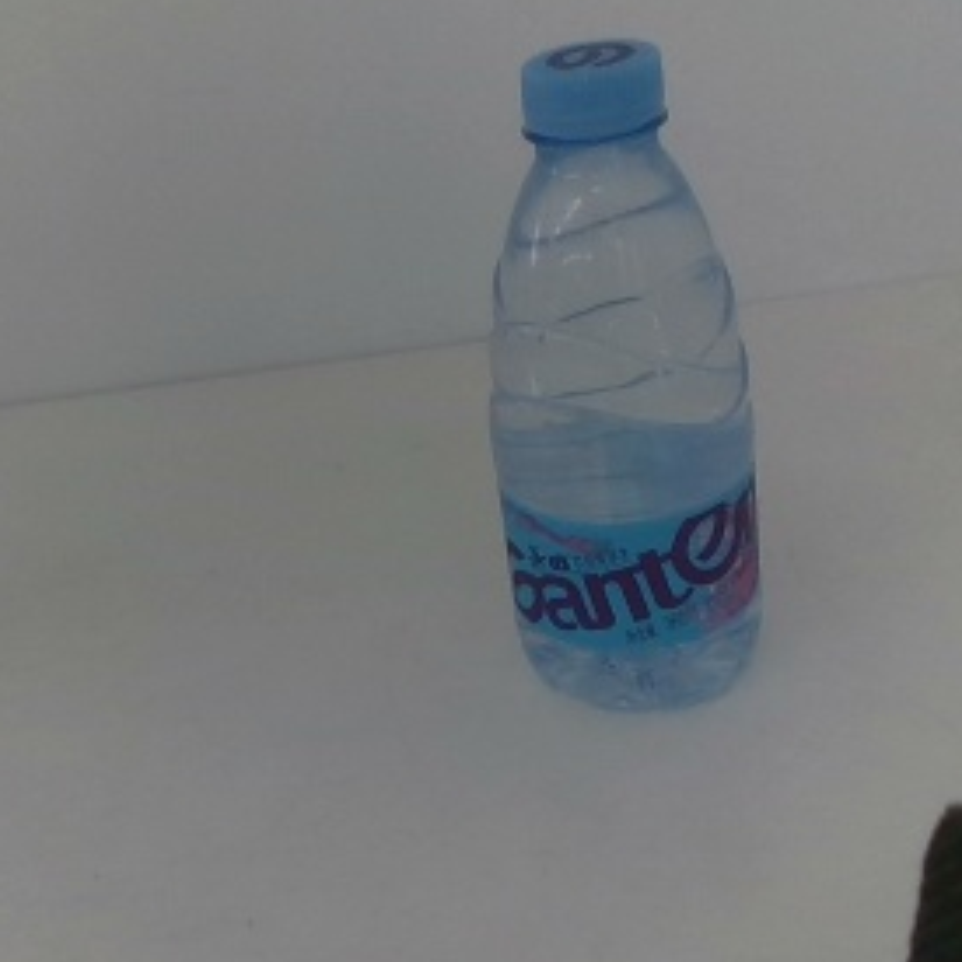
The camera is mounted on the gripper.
Input: the bottle at column 613, row 348 how wide
Output: 6.0 cm
Input: How long is it, the bottle at column 613, row 348?
Output: 16.6 cm
Input: depth of the bottle at column 613, row 348
Output: 36.7 cm
